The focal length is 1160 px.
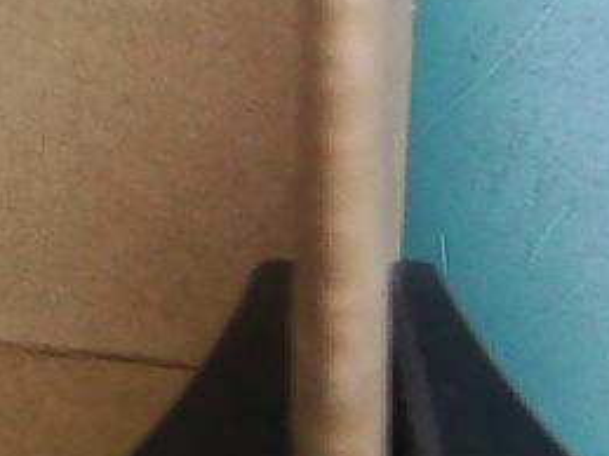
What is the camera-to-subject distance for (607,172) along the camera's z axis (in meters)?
0.32

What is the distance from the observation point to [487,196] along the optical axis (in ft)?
1.08

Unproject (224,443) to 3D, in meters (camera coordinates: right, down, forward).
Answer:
(-0.006, 0.015, 0.087)

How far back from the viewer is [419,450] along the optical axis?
88mm

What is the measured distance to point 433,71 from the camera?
330mm

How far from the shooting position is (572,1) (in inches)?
12.75

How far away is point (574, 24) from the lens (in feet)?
1.06

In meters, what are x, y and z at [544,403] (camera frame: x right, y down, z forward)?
(0.065, 0.047, 0.327)

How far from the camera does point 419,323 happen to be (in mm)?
106

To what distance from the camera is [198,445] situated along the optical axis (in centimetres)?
8.8

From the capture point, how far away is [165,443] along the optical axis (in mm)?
86
